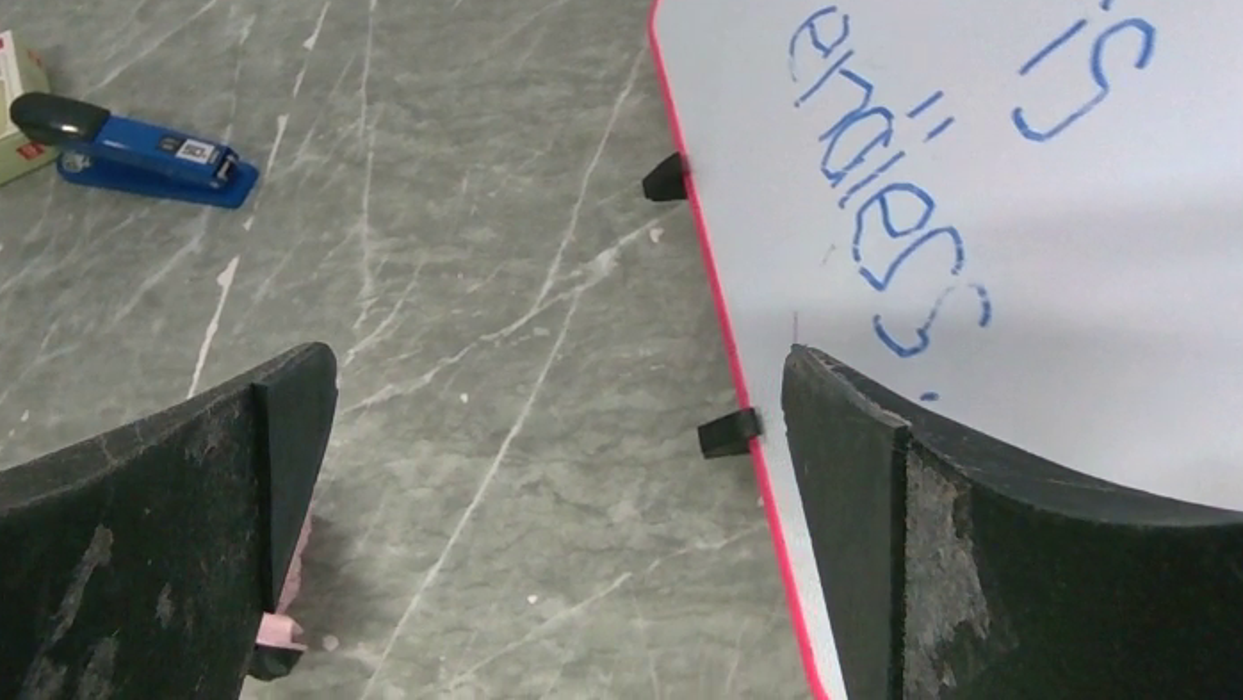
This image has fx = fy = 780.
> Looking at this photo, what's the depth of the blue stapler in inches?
The camera's distance to the blue stapler comes out to 19.0 inches.
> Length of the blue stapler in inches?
At its longest, the blue stapler measures roughly 5.9 inches.
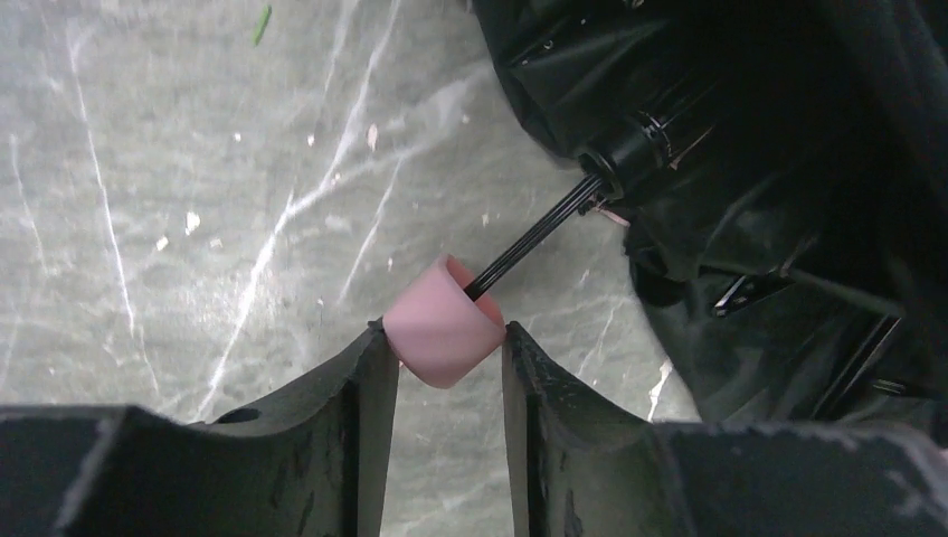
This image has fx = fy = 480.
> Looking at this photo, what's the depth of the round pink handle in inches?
The camera's distance to the round pink handle comes out to 5.2 inches.
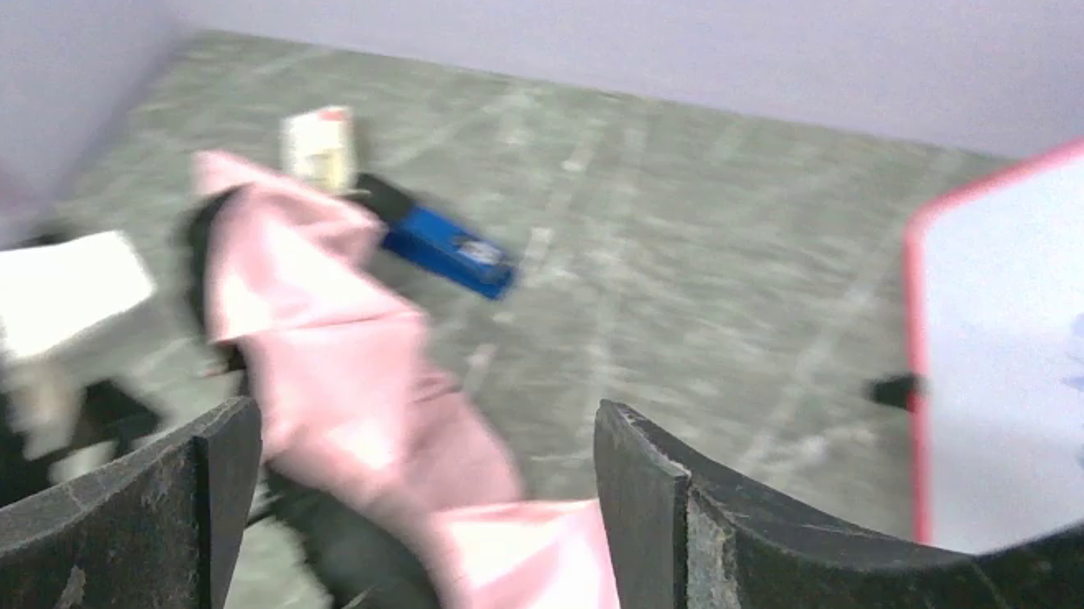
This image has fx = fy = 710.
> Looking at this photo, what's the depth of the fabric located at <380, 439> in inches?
The camera's distance to the fabric located at <380, 439> comes out to 16.6 inches.
